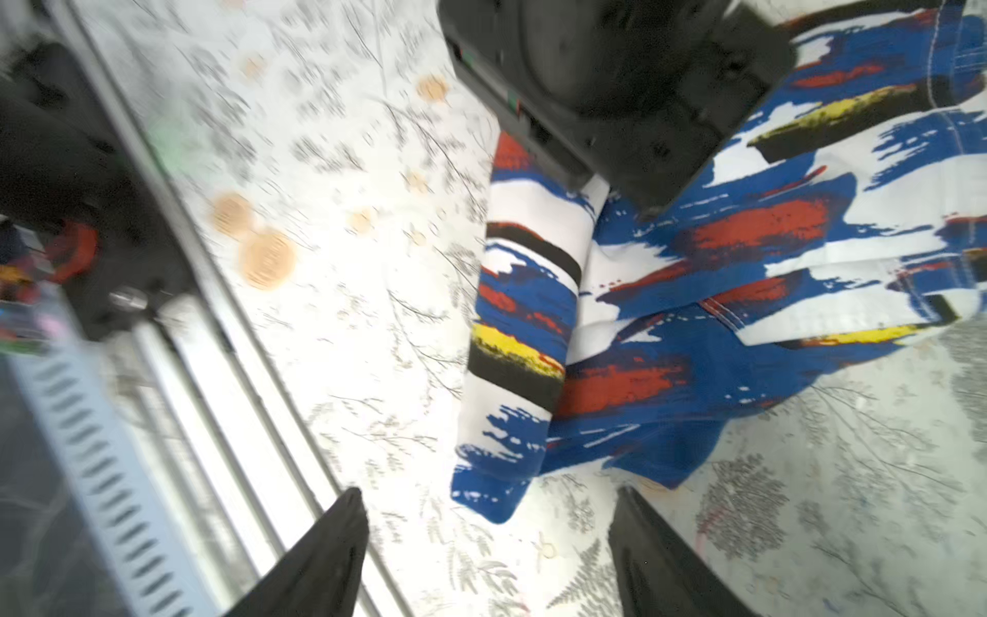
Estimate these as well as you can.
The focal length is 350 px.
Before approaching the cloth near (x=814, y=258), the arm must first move 19.9 cm to the right and 1.9 cm up.
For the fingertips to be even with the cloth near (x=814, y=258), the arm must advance 14.2 cm.
